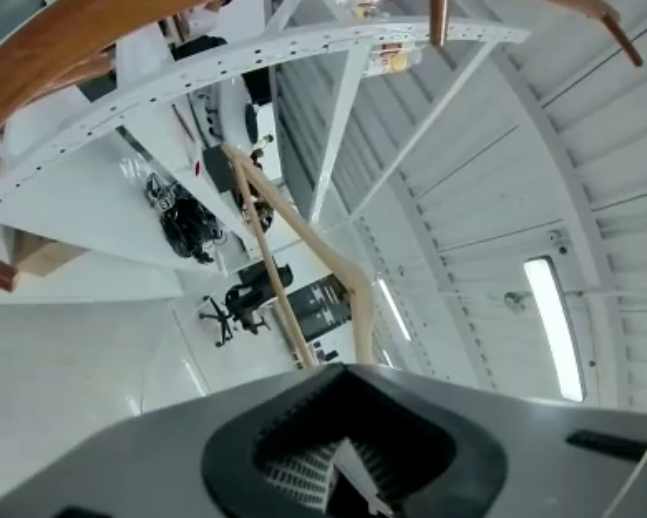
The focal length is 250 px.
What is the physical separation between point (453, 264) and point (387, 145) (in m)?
2.00

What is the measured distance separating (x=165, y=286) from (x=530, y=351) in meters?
3.33

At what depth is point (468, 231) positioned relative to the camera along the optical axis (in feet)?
7.24

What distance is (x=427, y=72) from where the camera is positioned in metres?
0.70

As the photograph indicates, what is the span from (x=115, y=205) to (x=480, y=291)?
2.98 meters

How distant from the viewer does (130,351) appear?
133.0 centimetres

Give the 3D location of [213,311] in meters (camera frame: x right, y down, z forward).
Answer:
(-1.313, 0.626, 2.860)

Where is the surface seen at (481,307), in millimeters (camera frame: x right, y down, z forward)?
(1758, 567, 2467)

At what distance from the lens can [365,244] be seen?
4.57 metres

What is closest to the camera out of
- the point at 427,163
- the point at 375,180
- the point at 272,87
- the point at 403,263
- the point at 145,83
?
the point at 145,83

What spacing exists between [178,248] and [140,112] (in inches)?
39.81

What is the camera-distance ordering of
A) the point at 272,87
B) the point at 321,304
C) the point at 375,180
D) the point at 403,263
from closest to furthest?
the point at 272,87, the point at 375,180, the point at 403,263, the point at 321,304

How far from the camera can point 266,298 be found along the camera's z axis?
270.0cm

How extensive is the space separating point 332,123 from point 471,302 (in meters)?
2.77

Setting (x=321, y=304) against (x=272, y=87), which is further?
(x=321, y=304)

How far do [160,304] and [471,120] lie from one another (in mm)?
2922

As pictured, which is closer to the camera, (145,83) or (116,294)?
(145,83)

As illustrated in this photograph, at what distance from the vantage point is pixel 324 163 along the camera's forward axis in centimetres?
85.3

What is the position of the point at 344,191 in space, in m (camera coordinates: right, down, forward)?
(0.171, -0.570, 2.061)

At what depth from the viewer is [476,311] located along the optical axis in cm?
256.5

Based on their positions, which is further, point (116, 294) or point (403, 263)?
point (403, 263)

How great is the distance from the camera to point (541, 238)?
145.6 centimetres

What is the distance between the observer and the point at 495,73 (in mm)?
1073
